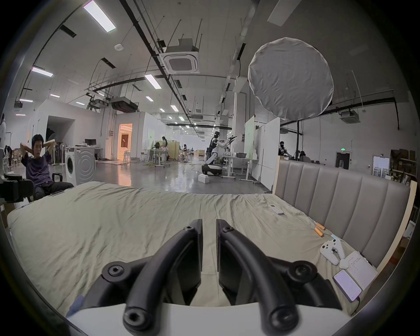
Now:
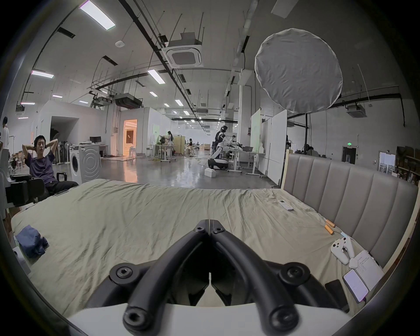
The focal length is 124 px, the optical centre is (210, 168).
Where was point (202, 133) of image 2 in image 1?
[196, 139]
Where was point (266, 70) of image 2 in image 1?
[259, 78]
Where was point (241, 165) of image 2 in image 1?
[235, 171]
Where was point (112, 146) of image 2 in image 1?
[107, 150]
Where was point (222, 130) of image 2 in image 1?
[214, 136]
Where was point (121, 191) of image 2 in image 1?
[116, 194]
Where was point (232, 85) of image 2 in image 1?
[227, 92]
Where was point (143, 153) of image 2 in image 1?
[138, 157]
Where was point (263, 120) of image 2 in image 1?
[257, 127]
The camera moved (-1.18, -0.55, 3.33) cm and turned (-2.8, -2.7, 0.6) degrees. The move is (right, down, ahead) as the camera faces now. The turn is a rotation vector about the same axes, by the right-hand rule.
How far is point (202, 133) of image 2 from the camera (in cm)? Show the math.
Same point in image 1: (196, 139)
Lens distortion: small
Without the rotation = (196, 139) rotated by (2.8, 2.7, -0.6) degrees = (201, 133)
Disparity in x = 201 − 202 = -1 px, too small to triangulate
Estimated depth ≈ 719.6 cm
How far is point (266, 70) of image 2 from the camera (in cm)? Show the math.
Same point in image 1: (259, 78)
Lens distortion: too large to triangulate
Estimated depth ≈ 82.0 cm
